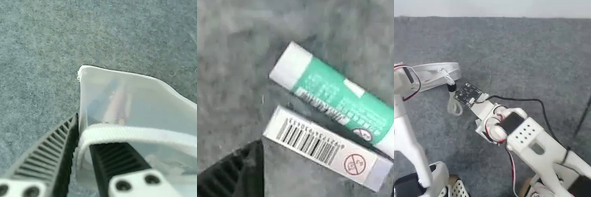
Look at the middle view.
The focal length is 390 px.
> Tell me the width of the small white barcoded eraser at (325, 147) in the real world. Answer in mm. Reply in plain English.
A grasp on the small white barcoded eraser at (325, 147) requires a jaw opening of about 16 mm.
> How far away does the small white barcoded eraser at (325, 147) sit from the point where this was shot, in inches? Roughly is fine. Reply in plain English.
The small white barcoded eraser at (325, 147) lies at roughly 7 in from the camera.
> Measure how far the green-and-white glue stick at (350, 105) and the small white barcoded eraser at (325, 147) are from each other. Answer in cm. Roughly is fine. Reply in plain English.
The actual distance between the green-and-white glue stick at (350, 105) and the small white barcoded eraser at (325, 147) is close to 2 cm.
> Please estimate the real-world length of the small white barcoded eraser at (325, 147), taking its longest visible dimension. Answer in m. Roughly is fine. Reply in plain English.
The length of the small white barcoded eraser at (325, 147) is about 0.06 m.
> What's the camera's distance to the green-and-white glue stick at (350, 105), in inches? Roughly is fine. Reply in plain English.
Along the camera's viewing axis, the green-and-white glue stick at (350, 105) is 7 in out.
